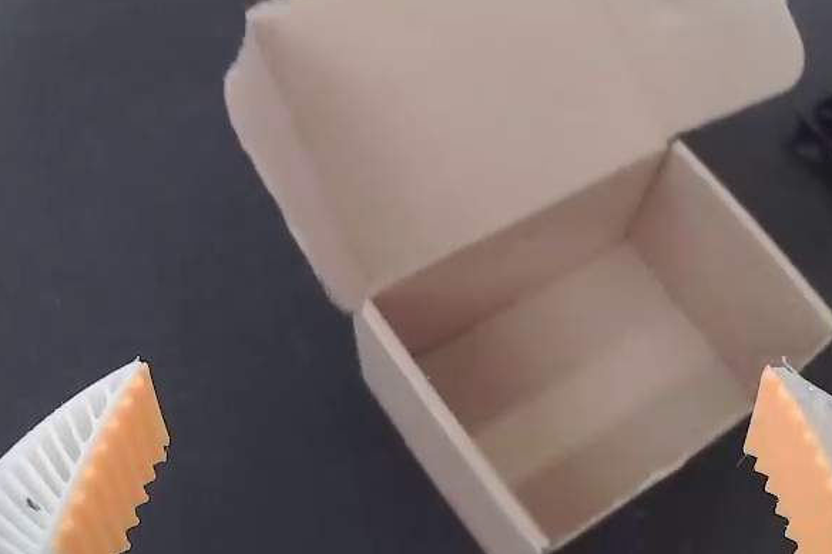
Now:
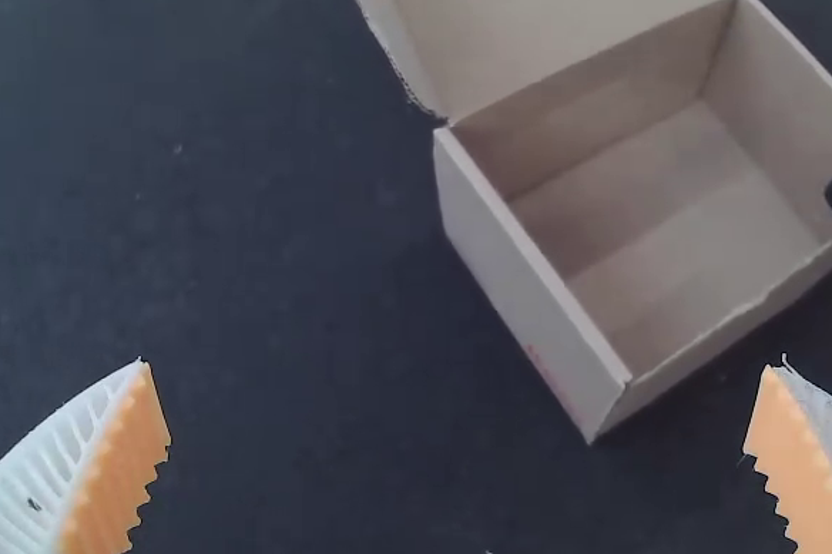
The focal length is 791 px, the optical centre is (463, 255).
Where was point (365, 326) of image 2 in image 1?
[285, 471]
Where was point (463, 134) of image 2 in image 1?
[382, 301]
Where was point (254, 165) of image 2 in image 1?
[177, 299]
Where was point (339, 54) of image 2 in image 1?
[263, 184]
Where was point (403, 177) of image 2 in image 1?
[323, 320]
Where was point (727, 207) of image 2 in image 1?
[646, 354]
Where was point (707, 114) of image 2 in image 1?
[631, 256]
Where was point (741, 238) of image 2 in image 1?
[659, 386]
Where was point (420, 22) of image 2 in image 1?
[342, 186]
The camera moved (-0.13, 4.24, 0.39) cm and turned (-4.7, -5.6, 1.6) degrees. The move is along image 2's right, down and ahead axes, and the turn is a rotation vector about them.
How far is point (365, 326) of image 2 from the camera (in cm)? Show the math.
Match in image 1: (285, 471)
Lens distortion: too large to triangulate
Estimated depth ≈ 37.0 cm
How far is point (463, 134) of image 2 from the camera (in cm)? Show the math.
Match in image 1: (382, 301)
Lens distortion: small
Without the rotation = (382, 301) rotated by (4.7, 5.6, -1.6) degrees = (460, 237)
Disparity in y = 237 - 134 = 103 px
Pixels from centre = 237 - 255 = -18 px
Depth = (focal length × move down - pixels from centre × move ahead) / disparity = (791 × 4.24 - (-18) × 0.39) / 103 = (3353.84 - (-7.02)) / 103 = 3360.86 / 103 = 32.6 cm
